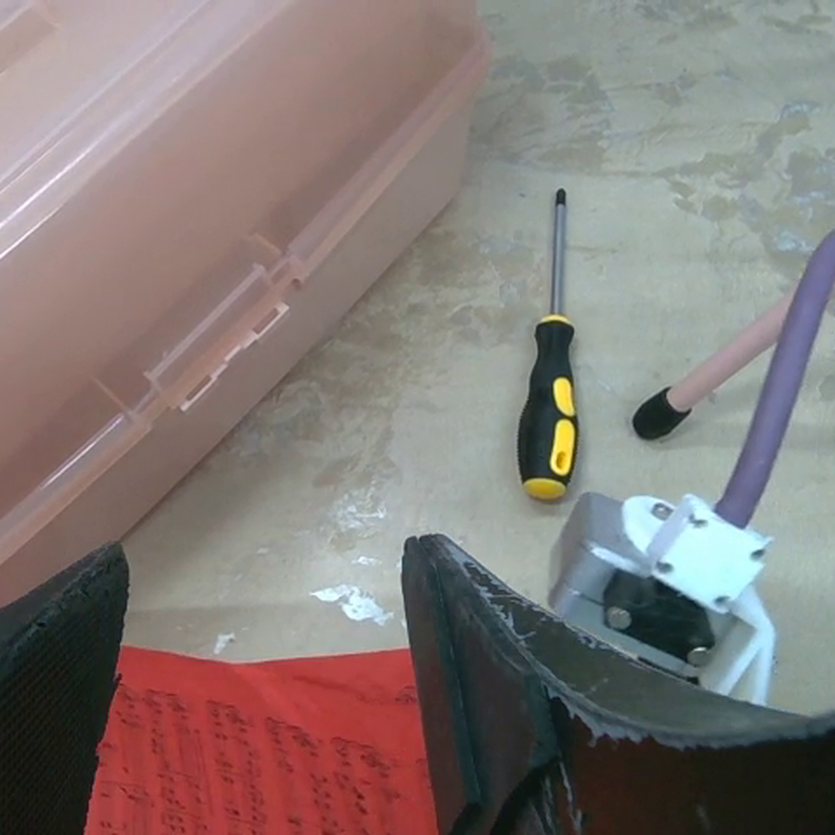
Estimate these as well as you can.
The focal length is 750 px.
Which side edge of the image, left or right, would the screwdriver at (x=547, y=418) reach first if pushed sideways along the shortest route out?
=> right
If the gripper moves left in the camera's view, relative to the screwdriver at (x=547, y=418) is it heading toward it or away from it?
=> away from it
